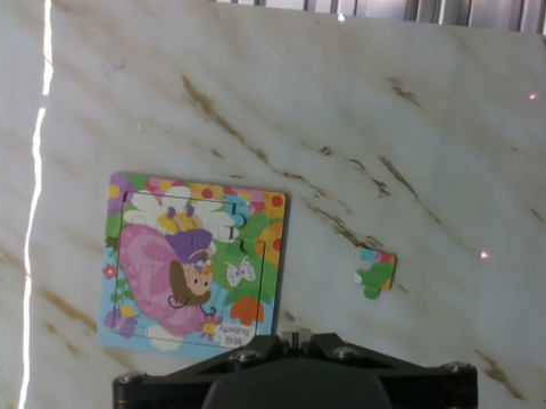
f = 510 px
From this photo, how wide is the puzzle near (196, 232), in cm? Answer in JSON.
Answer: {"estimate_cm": 14.8}
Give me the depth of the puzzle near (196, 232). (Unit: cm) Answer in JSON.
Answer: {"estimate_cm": 42.7}
